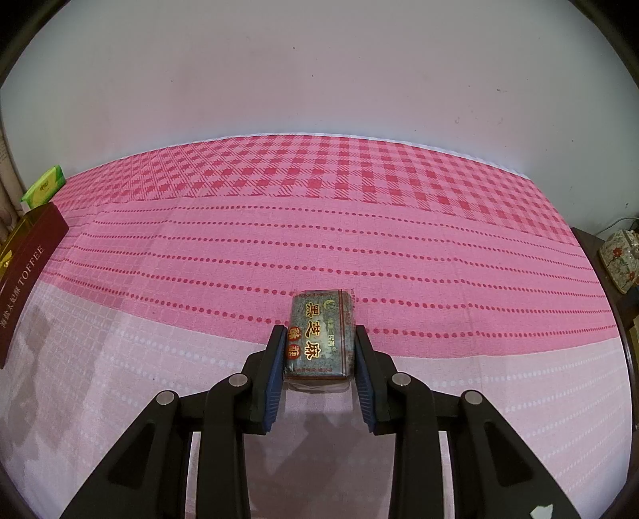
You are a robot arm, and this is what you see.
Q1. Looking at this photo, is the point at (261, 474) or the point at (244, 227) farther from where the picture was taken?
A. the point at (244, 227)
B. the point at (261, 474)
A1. A

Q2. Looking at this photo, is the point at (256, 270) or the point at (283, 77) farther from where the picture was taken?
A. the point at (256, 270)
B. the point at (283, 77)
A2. B

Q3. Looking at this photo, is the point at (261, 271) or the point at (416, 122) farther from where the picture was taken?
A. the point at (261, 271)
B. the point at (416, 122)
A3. B

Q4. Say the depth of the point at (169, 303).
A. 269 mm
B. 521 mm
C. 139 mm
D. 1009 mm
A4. C

